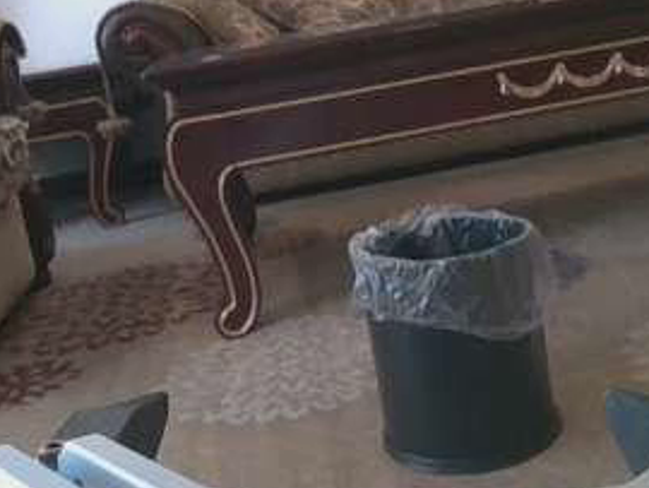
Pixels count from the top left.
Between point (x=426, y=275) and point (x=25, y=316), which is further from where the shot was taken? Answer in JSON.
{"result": "point (x=25, y=316)"}

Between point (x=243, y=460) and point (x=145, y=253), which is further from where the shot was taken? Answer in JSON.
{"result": "point (x=145, y=253)"}

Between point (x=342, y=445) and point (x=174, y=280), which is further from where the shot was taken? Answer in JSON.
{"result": "point (x=174, y=280)"}

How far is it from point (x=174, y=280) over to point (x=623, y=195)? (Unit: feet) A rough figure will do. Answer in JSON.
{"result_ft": 4}

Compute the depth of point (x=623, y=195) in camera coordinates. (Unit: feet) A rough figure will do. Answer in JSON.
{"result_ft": 7}

